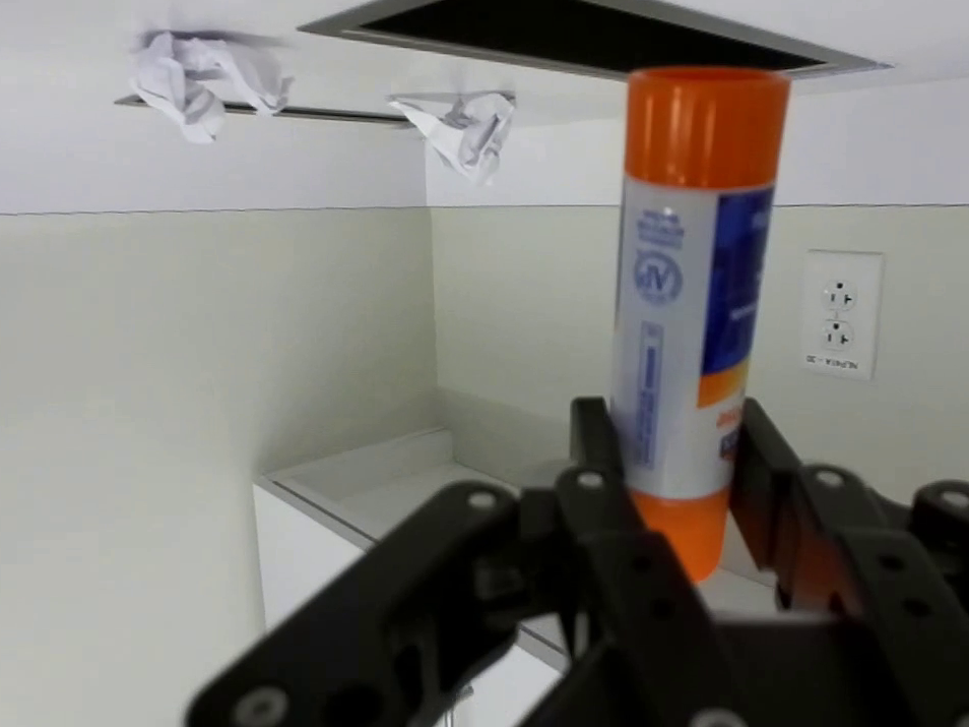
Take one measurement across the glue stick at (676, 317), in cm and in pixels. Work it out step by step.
Actual span ≈ 2.5 cm
Opposite edges: (617, 309), (752, 329)
Span in the image = √((752 - 617)² + (329 - 309)²) = 136 px
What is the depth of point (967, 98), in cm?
60.3
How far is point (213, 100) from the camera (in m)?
0.412
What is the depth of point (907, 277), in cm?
66.7
